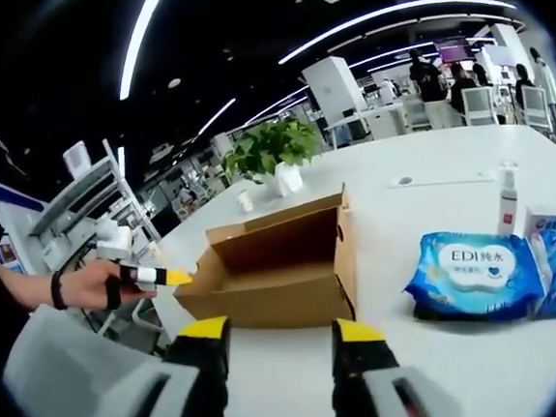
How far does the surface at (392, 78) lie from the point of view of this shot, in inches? Roughly 177.9 inches
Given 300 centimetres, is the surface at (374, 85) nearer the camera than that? No
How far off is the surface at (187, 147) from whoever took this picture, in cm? Roughly 547.7 centimetres
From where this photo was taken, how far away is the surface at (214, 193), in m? Roughly 5.556 metres
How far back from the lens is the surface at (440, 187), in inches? Roughly 13.8 inches
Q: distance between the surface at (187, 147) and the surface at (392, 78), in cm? Roughly 649.9 centimetres
